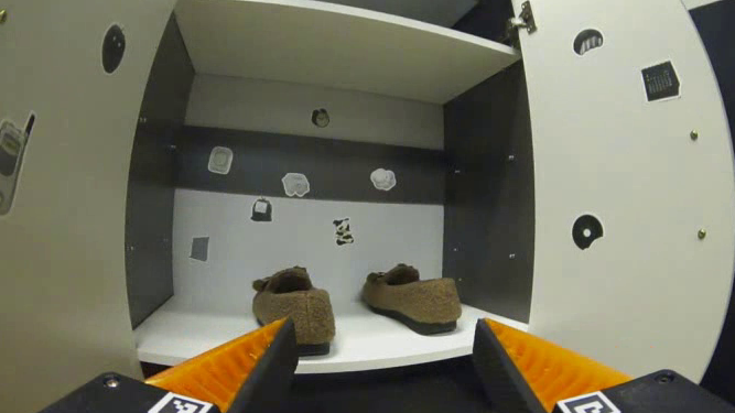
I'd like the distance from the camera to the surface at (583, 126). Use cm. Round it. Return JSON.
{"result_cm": 31}

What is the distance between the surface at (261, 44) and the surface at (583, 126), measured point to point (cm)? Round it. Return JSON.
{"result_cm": 44}

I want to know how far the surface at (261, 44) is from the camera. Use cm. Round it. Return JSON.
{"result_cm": 44}

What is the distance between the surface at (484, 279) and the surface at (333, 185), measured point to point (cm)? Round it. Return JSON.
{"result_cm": 30}

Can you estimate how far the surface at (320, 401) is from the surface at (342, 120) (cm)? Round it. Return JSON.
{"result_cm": 56}

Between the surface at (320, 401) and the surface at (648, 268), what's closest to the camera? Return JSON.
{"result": "surface at (648, 268)"}

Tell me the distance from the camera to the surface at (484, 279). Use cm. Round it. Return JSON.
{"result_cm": 51}

